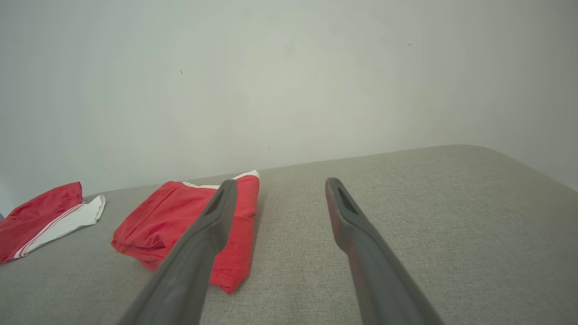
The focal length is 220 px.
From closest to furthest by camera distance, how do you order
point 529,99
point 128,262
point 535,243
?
point 535,243 → point 128,262 → point 529,99

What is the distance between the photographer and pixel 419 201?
0.29 m

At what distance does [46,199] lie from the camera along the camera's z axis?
20.08 inches

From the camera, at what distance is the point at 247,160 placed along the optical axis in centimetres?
67.6

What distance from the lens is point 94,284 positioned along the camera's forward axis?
10.51 inches

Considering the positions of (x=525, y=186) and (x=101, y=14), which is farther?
(x=101, y=14)

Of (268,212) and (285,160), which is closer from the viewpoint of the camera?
(268,212)

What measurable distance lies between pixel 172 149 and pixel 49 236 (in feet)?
1.21

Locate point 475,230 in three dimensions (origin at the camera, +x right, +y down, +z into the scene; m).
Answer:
(0.205, 0.057, 0.239)

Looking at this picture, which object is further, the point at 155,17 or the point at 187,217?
the point at 155,17

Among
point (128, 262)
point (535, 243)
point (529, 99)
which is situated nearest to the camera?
point (535, 243)

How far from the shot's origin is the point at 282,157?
659 millimetres

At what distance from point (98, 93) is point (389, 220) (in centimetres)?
84.1

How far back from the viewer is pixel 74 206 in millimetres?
484

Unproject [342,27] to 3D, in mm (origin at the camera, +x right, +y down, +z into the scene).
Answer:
(123, -355, 511)

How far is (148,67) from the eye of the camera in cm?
59.3

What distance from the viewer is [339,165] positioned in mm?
442

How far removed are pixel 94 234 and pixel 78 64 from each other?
1.846 feet

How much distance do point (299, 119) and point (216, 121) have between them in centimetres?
23.8

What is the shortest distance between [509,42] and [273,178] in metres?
0.63

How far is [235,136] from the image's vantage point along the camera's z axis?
648mm

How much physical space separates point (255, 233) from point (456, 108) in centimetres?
59.3

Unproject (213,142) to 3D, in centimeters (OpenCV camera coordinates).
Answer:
(-22.9, -10.9, 66.2)
